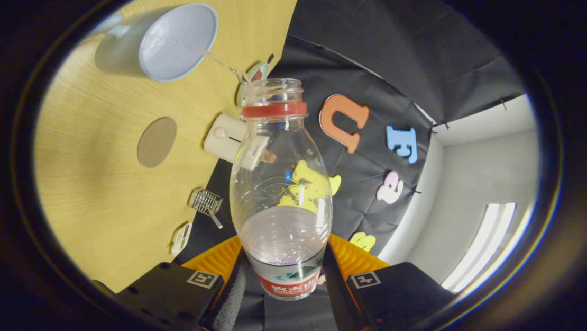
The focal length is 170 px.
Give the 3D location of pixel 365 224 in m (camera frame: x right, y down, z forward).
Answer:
(0.499, 0.468, 1.065)

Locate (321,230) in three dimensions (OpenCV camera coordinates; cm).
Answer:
(1.6, 4.3, 9.3)

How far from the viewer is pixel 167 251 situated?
420 mm

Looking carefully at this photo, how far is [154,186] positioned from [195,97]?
0.770ft

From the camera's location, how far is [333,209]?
3.175ft

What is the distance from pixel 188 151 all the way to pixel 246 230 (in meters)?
0.378

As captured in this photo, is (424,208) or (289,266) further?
(424,208)

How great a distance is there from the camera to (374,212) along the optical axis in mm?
1078

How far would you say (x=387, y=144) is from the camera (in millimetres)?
1069

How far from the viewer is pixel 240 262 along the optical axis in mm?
93

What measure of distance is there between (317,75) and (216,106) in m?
0.731

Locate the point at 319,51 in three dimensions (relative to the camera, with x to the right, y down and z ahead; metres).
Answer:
(0.178, -0.838, 0.872)

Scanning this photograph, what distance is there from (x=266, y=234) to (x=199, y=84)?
1.146ft

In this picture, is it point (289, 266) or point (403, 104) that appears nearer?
point (289, 266)

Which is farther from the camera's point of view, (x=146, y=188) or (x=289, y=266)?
(x=146, y=188)

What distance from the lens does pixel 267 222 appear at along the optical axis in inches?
3.35

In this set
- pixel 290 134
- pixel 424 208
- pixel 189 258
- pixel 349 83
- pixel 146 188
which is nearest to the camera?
pixel 290 134

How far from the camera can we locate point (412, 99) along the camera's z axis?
103.1cm

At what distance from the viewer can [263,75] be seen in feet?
1.772

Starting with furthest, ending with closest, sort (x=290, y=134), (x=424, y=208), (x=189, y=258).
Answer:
(x=424, y=208) → (x=189, y=258) → (x=290, y=134)

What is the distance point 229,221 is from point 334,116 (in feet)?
2.798

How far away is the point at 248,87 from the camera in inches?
3.08

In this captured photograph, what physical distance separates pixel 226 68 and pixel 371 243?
144.9cm
